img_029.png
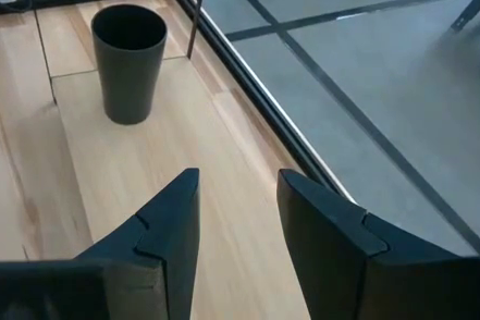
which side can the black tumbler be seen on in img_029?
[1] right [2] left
2
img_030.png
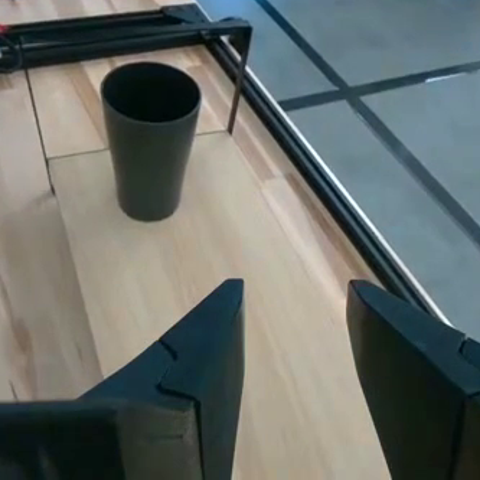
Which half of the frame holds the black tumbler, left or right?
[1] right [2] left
2
